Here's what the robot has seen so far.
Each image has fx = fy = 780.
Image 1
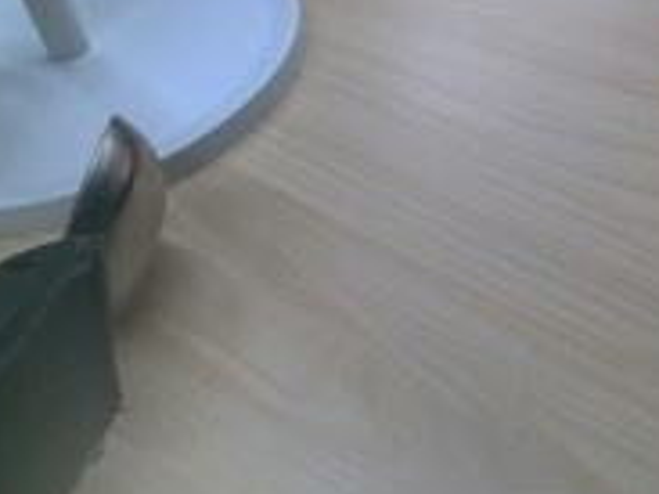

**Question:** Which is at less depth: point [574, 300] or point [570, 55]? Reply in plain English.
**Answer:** That would be point [574, 300].

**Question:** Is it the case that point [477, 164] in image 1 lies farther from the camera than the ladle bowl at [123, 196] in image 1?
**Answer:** Yes

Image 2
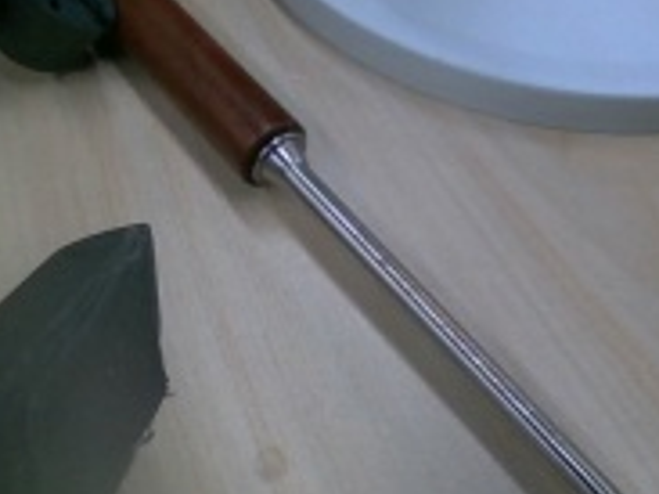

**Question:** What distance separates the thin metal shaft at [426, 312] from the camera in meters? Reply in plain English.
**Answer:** 0.155 m, roughly.

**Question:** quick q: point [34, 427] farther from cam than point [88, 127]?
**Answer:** No

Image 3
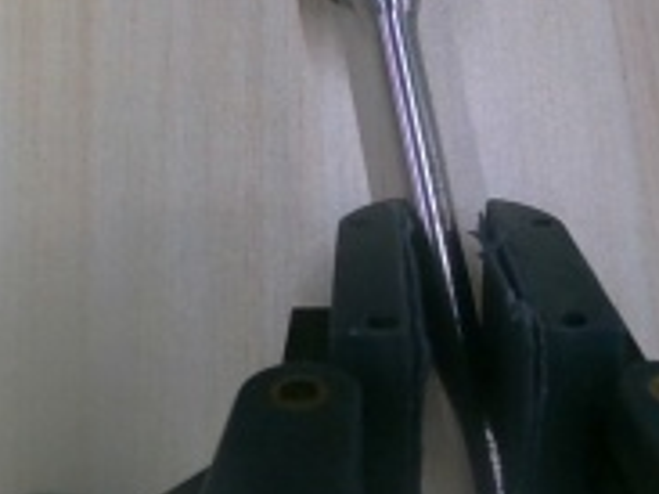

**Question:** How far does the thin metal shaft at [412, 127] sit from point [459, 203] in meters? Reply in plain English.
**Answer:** My estimate is 0.021 m.

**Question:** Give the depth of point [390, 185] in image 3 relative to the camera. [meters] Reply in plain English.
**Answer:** It's roughly 0.114 m from the lens.

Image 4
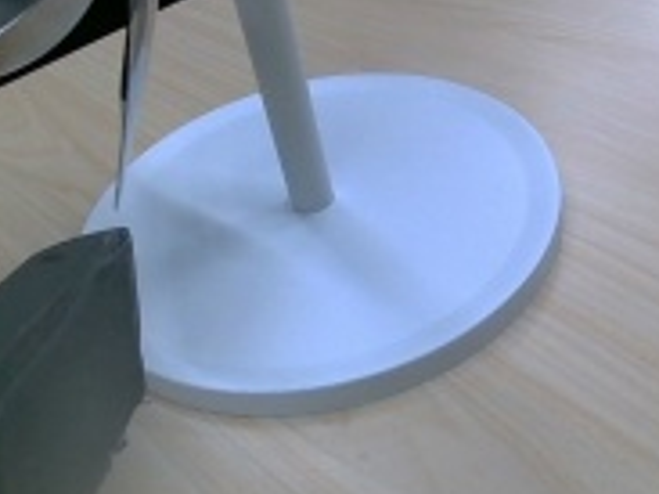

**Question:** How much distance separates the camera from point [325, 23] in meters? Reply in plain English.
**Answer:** Point [325, 23] sits about 0.483 m away.

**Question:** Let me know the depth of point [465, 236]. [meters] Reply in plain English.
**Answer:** 0.296 m from the camera.

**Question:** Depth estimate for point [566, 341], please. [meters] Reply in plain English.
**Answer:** Roughly 0.262 m from the viewpoint.

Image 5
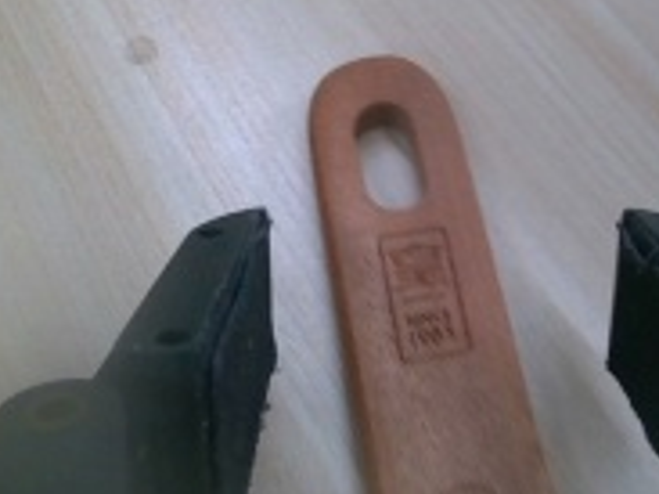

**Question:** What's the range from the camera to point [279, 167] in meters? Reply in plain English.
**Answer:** 0.133 m.

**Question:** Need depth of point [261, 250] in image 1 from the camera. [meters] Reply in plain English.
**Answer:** Maybe 0.257 m.

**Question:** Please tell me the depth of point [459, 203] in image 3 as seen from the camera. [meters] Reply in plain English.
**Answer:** I'd estimate 0.111 m.

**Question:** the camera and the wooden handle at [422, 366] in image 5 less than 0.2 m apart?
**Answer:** Yes

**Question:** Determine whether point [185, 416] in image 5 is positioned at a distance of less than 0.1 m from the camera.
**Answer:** Yes

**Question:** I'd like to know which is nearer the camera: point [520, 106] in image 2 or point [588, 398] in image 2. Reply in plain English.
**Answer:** Point [588, 398] in image 2.

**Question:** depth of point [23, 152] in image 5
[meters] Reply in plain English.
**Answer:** 0.136 m.

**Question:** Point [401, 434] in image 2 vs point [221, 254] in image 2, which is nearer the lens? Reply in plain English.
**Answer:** Point [401, 434] in image 2, I think.

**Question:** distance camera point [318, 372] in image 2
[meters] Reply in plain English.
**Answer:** About 0.150 m.

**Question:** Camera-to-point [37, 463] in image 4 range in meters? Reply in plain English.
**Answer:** About 0.074 m.

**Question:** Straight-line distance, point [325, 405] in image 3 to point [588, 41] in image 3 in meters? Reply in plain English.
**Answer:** It's about 0.079 m.

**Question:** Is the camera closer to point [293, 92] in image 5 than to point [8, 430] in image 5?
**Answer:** No

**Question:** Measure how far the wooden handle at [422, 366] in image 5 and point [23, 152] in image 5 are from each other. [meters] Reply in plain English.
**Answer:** 0.077 m or so.

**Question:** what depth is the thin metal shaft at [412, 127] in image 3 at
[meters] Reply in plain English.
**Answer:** The depth is 0.094 m.

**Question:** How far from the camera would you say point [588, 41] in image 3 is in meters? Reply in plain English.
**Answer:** I'd estimate 0.118 m.

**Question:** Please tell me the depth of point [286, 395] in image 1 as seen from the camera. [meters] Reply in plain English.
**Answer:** Depth: 0.217 m.

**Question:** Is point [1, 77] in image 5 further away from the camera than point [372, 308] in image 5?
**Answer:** Yes

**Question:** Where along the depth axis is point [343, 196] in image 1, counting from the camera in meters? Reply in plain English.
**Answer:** It's roughly 0.268 m from the lens.

